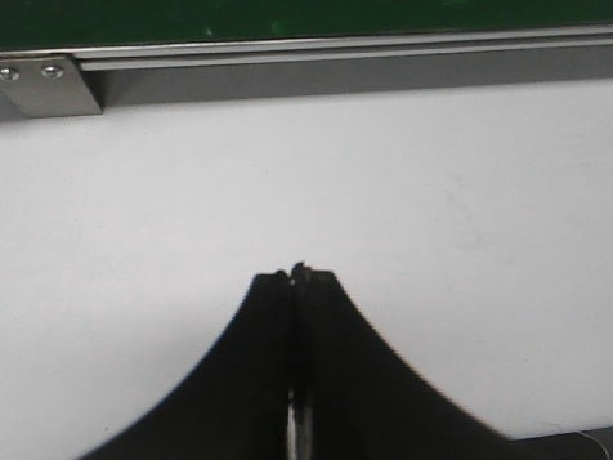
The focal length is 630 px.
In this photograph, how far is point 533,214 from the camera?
1.054ft

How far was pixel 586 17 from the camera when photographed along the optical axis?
10.12 inches

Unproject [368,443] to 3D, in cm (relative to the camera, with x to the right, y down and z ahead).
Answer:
(0.6, 2.0, 6.3)

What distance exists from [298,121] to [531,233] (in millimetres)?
128

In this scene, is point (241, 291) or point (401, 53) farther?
point (241, 291)

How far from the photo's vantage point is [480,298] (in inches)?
12.29

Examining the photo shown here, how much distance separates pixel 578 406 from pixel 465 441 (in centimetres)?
28.0

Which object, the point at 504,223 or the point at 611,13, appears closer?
the point at 611,13

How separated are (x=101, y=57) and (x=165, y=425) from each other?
20.0cm

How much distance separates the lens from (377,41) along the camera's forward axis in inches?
9.76

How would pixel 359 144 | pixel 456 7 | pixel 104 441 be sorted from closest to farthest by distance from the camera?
pixel 456 7 < pixel 104 441 < pixel 359 144

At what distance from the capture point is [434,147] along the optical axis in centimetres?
31.9

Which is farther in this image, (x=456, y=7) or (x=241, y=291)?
(x=241, y=291)

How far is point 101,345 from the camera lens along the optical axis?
0.28m

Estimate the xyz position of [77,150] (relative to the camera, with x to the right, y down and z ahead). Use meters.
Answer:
(-0.107, -0.037, 0.294)

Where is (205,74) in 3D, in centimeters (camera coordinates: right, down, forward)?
(-5.0, -7.7, 30.7)

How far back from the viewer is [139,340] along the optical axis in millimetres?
288

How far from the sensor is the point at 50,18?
0.23m

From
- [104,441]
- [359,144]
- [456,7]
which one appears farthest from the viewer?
[359,144]

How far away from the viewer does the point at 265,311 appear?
0.10 m

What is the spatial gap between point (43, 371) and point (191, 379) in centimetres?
23.0

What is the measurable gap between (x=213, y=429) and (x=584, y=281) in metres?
0.29

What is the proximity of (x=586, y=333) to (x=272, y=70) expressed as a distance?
0.20 metres
